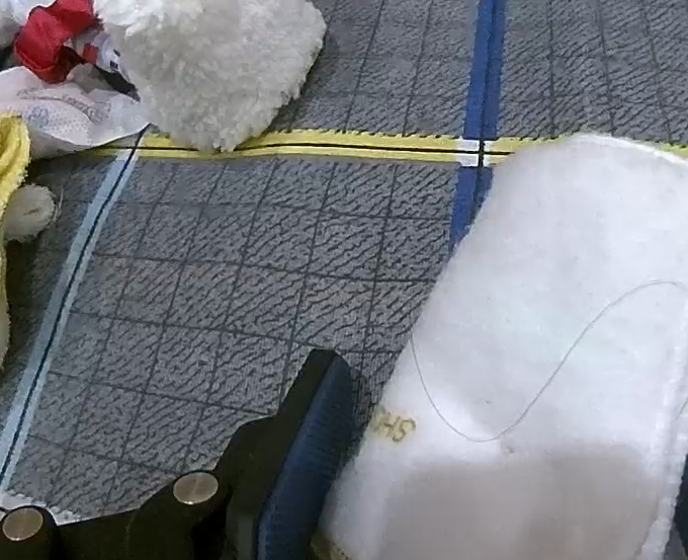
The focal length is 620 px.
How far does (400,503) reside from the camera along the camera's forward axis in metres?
0.09

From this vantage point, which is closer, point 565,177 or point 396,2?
point 565,177

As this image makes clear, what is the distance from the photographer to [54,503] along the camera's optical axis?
12.7 centimetres

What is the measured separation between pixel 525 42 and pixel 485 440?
0.436 ft

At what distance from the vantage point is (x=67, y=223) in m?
0.17

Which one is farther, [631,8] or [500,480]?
[631,8]

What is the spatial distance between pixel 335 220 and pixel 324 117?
0.117ft

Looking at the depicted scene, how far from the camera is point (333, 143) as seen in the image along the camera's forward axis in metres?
0.16

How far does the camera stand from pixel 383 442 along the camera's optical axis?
95 mm

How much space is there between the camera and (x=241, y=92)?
6.14 inches

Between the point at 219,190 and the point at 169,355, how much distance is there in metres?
0.05

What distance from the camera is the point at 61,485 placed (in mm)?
129

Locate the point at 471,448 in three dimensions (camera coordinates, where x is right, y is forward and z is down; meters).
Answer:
(0.017, 0.086, 0.024)

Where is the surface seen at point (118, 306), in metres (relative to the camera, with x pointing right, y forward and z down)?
(-0.058, 0.151, 0.008)

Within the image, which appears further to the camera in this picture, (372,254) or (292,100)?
(292,100)

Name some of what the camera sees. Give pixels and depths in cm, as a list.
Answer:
- white slipper [578, 329]: 8.3 cm

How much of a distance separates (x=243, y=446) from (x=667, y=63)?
0.16 meters

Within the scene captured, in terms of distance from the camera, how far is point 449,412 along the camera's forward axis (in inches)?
3.55
